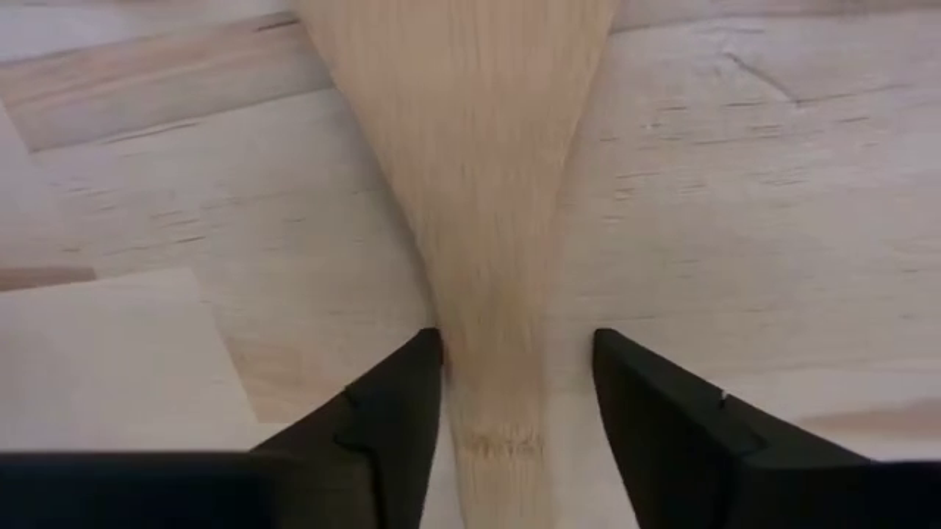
Find the gripper-frame vertical offset from the pointing axis to the wide blade located at x=458, y=88. (Unit: cm)
5.6 up
Please say if the wide blade located at x=458, y=88 is on the left or right of the tool.
left
Along the viewing direction, how far away is the wide blade located at x=458, y=88? (Unit: cm) Just the number.
7.5
